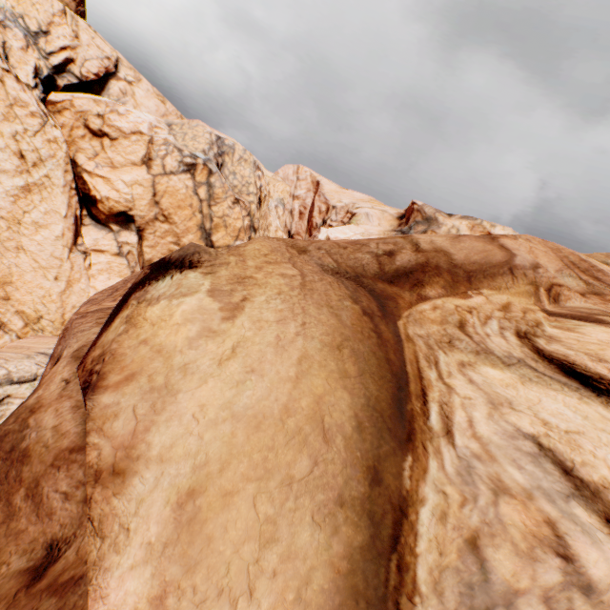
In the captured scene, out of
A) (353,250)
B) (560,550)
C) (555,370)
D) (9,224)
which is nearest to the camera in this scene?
(560,550)

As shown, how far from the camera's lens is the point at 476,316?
15.6ft

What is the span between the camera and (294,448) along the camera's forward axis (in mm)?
2066

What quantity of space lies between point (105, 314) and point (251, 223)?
29.1 m

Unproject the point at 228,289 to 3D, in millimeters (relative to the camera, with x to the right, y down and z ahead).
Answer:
(-795, -163, 3160)

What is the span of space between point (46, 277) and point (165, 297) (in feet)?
77.0

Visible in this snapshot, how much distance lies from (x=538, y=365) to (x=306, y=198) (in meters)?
47.8

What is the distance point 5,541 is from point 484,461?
5.53 metres

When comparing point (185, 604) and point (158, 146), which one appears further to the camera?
point (158, 146)

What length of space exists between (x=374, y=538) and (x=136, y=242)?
28.8 metres

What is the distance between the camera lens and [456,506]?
215 centimetres

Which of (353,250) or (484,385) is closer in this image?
(484,385)

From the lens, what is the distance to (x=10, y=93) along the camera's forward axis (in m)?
18.8

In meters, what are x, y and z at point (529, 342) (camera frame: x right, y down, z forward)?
(3.27, 0.55, 4.45)

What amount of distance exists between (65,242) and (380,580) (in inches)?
1066

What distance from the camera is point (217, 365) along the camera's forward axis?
2420mm

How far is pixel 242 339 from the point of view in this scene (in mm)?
2674

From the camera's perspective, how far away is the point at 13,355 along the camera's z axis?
1568 cm

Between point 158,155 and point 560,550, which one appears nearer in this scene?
point 560,550

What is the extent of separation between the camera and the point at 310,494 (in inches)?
75.0

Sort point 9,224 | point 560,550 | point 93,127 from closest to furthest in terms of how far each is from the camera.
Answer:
1. point 560,550
2. point 9,224
3. point 93,127

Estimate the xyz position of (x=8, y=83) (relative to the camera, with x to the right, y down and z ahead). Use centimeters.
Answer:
(-1819, -1358, 1869)

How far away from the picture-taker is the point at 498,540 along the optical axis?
2.03 meters
